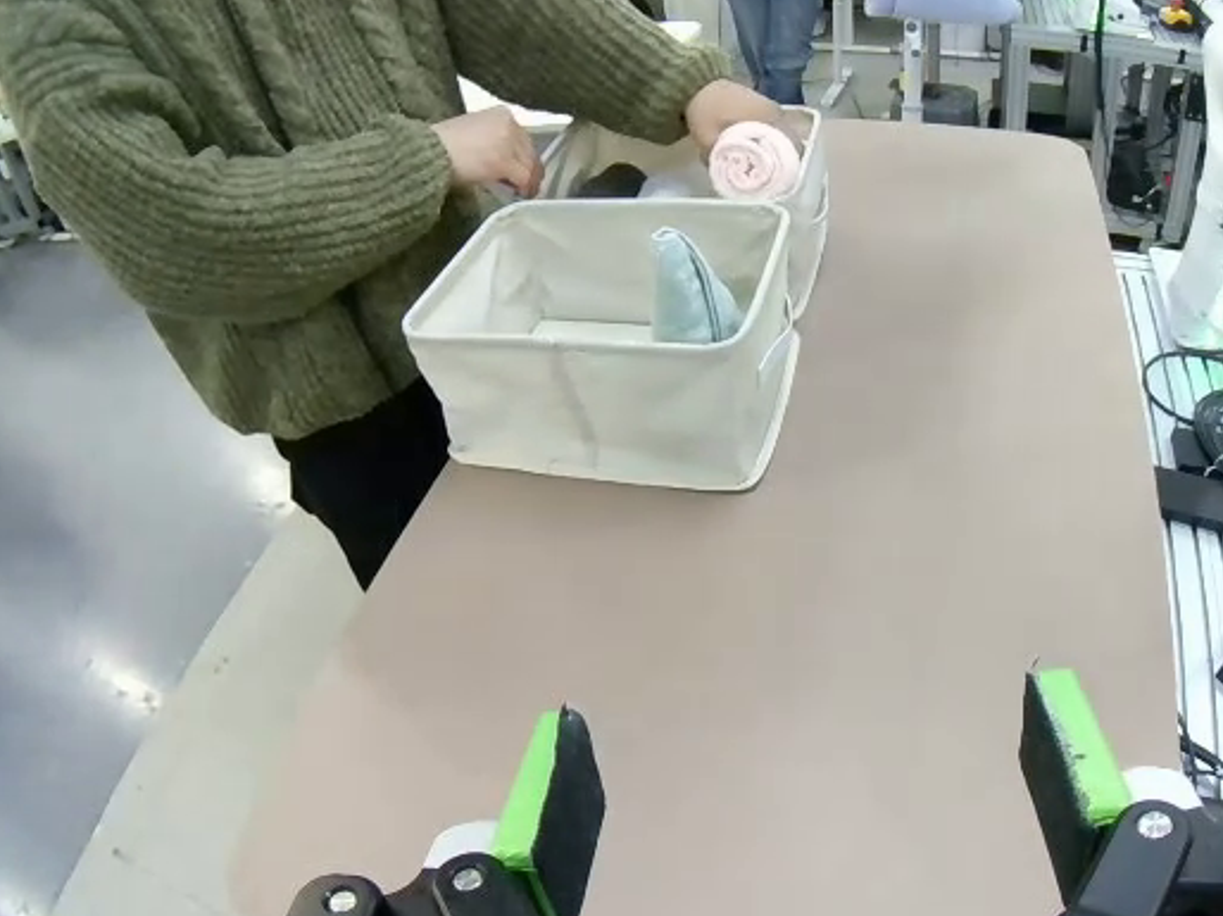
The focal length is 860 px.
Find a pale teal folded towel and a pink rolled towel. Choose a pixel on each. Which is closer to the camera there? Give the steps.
Pale teal folded towel: pixel (688, 286), depth ≈ 58.3 cm
Pink rolled towel: pixel (760, 162), depth ≈ 75.1 cm
Compare the depths: 58.3 < 75.1
Closer: pale teal folded towel
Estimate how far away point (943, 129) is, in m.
1.132
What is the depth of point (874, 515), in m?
0.647
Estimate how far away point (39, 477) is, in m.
2.263
